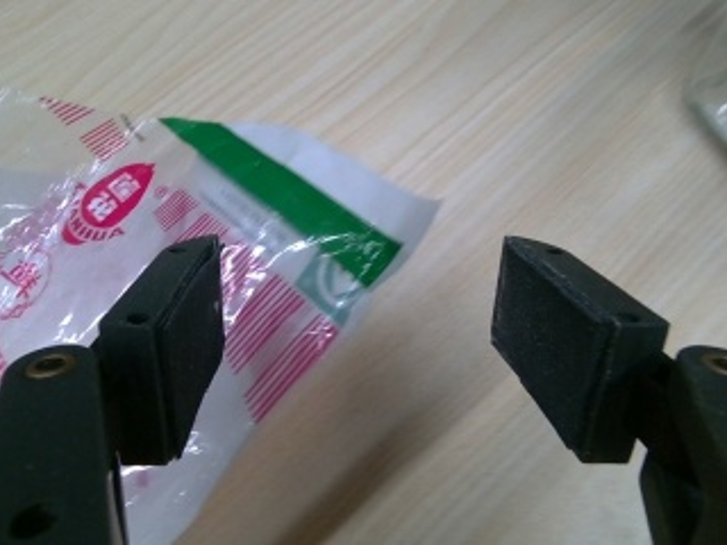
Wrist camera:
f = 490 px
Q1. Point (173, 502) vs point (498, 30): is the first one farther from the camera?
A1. No.

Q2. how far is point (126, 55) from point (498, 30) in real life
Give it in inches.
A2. About 6.2 inches.

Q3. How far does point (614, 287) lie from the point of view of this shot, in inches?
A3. Approximately 3.3 inches.

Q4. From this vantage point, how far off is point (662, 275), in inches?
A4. 5.9 inches.

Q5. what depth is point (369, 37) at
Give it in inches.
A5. I'd say 8.0 inches.

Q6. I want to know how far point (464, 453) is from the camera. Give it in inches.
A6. Its depth is about 5.1 inches.

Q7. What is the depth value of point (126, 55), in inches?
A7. Close to 8.2 inches.

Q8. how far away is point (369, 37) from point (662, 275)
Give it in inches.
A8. Roughly 5.5 inches.

